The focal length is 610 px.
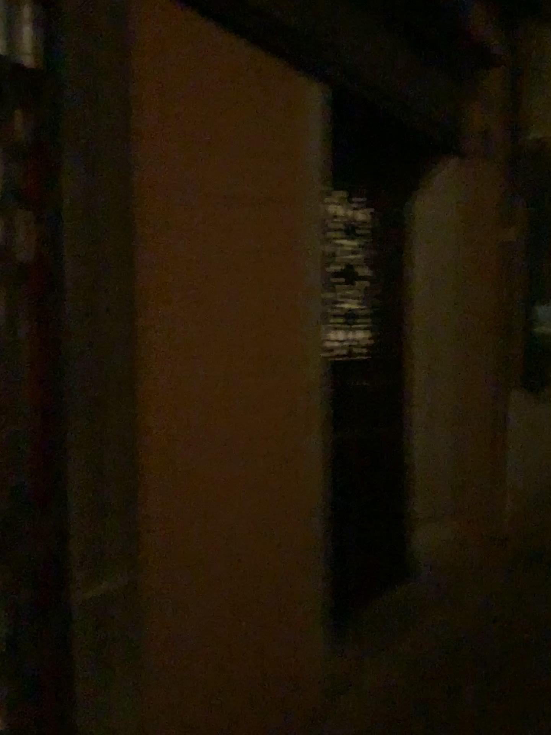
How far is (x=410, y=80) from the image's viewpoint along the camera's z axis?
7.52 feet

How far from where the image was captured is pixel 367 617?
2.44 meters

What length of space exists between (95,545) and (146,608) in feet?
0.63

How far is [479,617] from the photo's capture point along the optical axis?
266cm

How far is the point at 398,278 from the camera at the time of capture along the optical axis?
2756 millimetres

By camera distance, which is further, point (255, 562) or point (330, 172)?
point (330, 172)

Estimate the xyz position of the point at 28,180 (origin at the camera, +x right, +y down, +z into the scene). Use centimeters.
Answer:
(-50, -36, 124)

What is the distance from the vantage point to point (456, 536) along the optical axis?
2.92m

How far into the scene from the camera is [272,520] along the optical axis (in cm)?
177

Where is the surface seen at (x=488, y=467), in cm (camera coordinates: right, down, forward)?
(103, 52, 296)

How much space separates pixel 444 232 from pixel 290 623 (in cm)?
186

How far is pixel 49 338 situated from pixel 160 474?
0.40 metres

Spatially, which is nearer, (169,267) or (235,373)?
(169,267)

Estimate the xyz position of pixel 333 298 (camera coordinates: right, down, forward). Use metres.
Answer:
(0.19, -0.20, 2.03)

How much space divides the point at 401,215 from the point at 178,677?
2.06m

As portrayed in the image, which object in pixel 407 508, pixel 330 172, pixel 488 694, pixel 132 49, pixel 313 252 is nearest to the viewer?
pixel 132 49

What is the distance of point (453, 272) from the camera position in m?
2.85

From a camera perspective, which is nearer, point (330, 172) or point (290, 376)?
point (290, 376)

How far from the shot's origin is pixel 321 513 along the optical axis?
196cm

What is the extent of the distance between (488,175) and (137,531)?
8.00ft

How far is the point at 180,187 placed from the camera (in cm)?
147

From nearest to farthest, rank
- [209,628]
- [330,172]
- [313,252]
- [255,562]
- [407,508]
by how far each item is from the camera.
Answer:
[209,628], [255,562], [313,252], [330,172], [407,508]

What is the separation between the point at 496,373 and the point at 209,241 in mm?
2013
